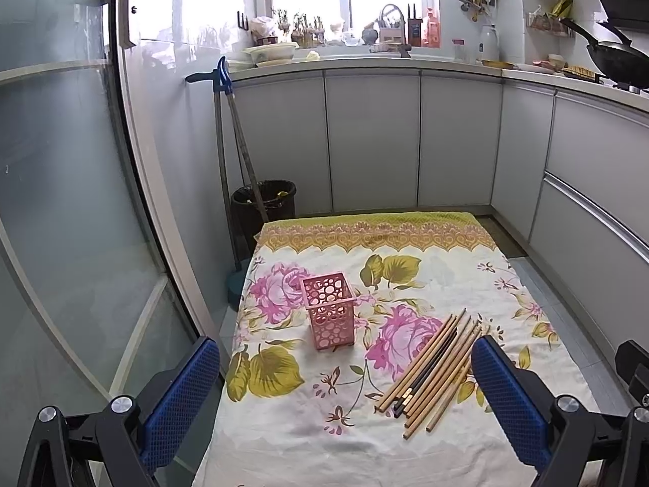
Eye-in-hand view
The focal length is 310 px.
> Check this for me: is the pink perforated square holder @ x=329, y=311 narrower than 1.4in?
no
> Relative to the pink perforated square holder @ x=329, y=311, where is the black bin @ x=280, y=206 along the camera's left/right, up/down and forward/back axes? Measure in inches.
left 8.5; up 10.3; forward 25.0
